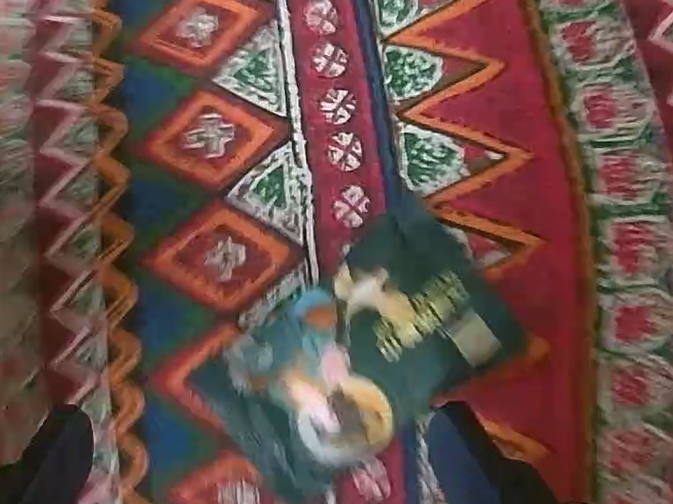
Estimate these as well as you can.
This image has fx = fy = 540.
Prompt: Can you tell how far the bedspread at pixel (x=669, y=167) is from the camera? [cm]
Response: Roughly 13.9cm.

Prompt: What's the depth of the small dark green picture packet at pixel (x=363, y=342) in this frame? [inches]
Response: Maybe 6.4in.

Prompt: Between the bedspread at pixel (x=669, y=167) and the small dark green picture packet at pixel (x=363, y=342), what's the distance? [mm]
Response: Looks like 120mm.

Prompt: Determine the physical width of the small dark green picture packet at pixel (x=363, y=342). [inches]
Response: roughly 2.2in

